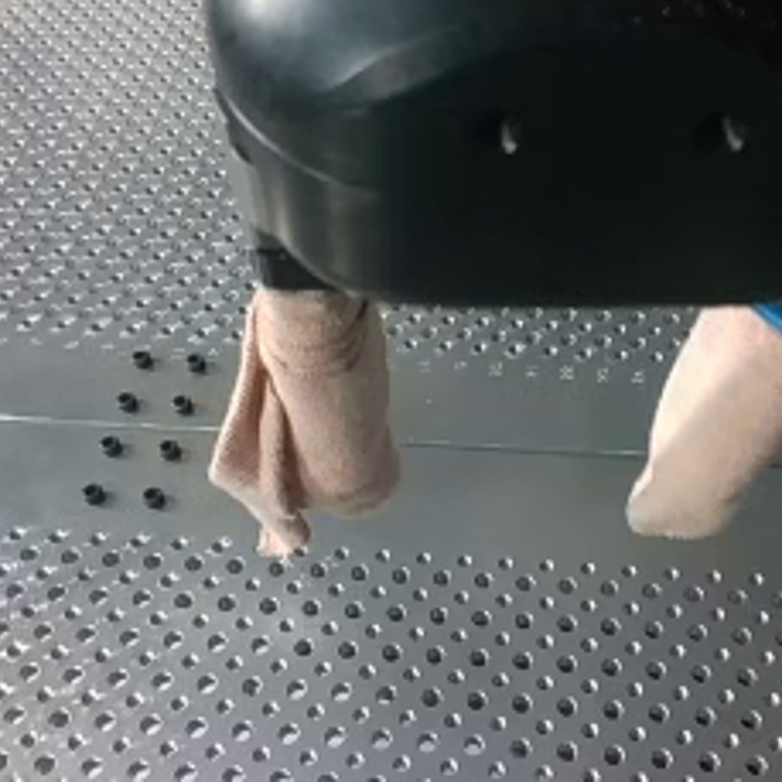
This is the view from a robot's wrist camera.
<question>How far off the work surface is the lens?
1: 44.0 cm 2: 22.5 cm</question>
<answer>1</answer>
